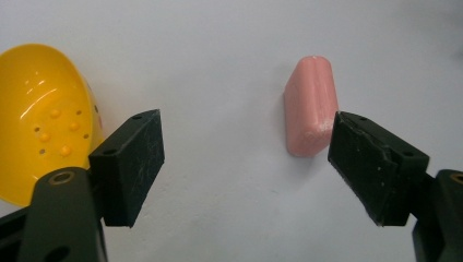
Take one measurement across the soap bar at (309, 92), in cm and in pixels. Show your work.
True size ≈ 8.4 cm
Edge pixels: (308, 57), (313, 155)
Size in the image = sqrt((313 - 308)^2 + (155 - 57)^2) = 98 px
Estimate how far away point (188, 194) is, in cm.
19.6
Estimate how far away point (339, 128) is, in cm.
9.8
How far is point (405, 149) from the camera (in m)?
0.07
